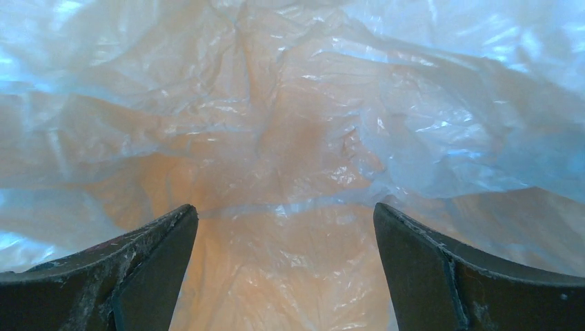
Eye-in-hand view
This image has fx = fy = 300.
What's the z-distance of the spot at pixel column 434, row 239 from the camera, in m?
Approx. 0.096 meters
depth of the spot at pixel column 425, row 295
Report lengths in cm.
Approx. 9.3 centimeters
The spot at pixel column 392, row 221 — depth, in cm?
Approx. 12.3 centimeters
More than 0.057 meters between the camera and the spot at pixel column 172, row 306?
Yes
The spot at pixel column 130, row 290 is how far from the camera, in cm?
Approx. 8.6 centimeters
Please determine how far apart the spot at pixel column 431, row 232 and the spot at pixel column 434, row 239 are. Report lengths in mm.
Approx. 9 millimeters
